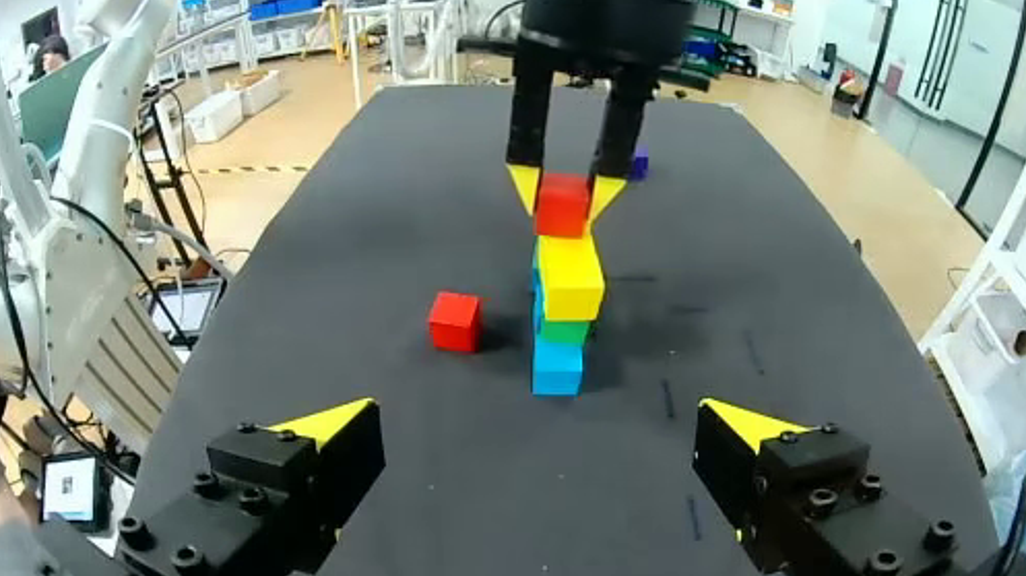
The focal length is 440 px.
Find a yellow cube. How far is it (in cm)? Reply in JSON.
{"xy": [566, 259], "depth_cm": 25.9}
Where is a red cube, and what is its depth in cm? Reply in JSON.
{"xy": [455, 314], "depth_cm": 29.6}
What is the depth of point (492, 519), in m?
0.215
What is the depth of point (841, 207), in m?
2.120
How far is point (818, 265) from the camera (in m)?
0.418
